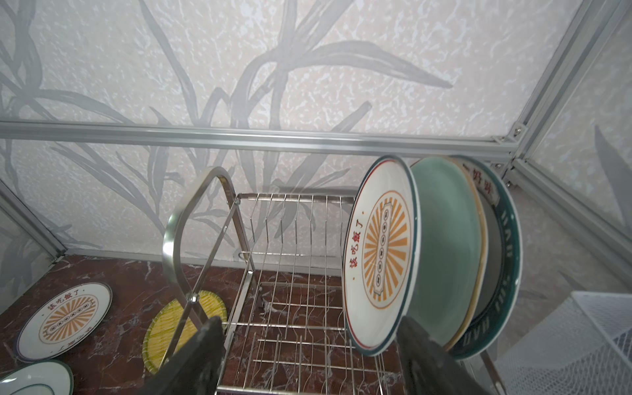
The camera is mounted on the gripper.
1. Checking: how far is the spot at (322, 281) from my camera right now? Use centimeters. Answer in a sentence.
The spot at (322, 281) has a depth from the camera of 63.1 cm.
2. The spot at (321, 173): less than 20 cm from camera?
nope
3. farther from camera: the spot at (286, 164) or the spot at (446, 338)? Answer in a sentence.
Between the spot at (286, 164) and the spot at (446, 338), the object deeper in the scene is the spot at (286, 164).
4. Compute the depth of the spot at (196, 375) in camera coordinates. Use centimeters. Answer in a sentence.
From the look of it, the spot at (196, 375) is 7.1 cm from the camera.
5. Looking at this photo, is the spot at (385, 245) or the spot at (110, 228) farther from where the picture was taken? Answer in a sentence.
For the spot at (385, 245) versus the spot at (110, 228), the deeper object is the spot at (110, 228).
